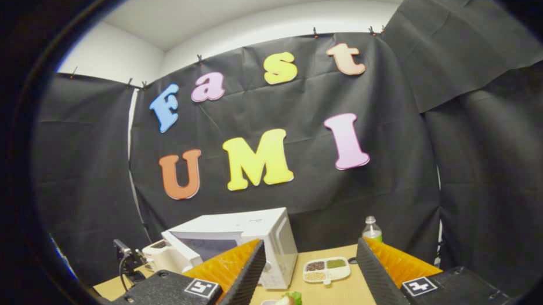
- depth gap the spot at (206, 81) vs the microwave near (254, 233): 61 cm.
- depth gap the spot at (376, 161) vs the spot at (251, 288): 67 cm.
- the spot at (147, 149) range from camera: 100 cm.
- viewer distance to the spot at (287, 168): 88 cm.
